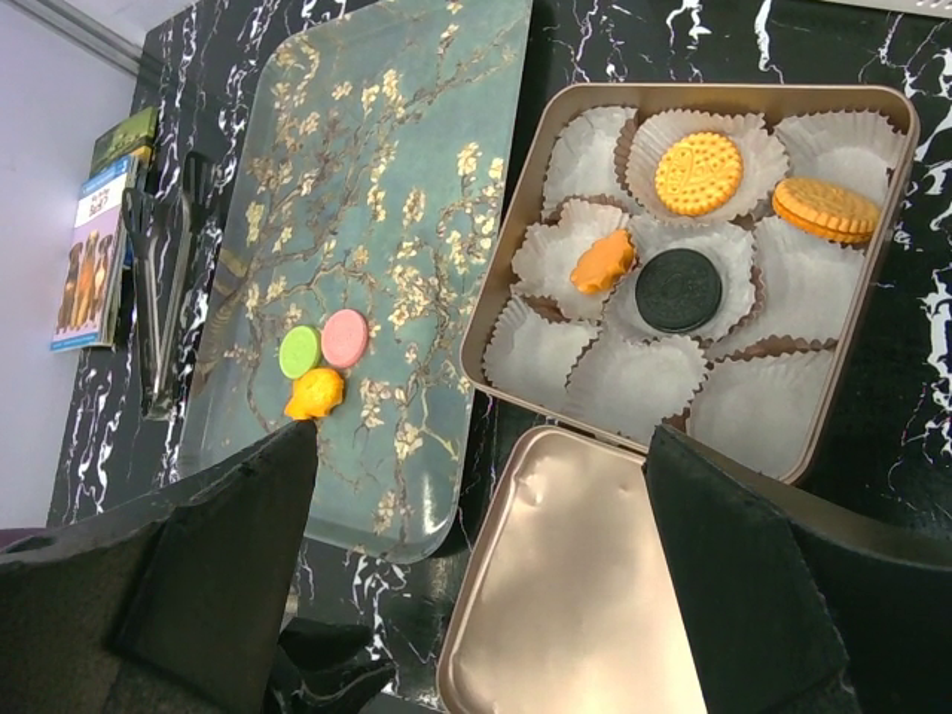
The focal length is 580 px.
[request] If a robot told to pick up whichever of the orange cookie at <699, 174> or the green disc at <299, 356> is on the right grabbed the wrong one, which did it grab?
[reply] the green disc
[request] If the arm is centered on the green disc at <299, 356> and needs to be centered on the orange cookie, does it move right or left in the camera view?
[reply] right
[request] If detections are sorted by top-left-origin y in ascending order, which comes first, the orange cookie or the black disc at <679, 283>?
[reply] the orange cookie
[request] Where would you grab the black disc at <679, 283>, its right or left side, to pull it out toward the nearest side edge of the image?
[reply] right
